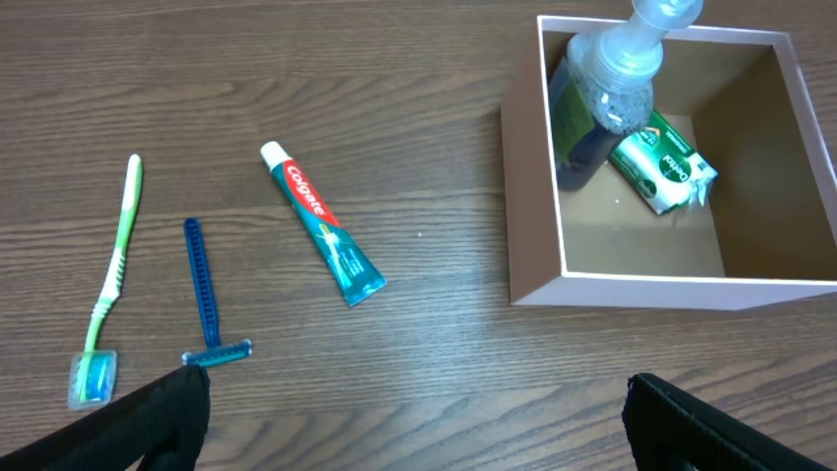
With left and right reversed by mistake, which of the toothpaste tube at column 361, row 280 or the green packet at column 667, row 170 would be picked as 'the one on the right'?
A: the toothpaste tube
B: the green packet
A
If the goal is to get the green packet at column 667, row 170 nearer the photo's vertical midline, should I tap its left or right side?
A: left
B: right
B
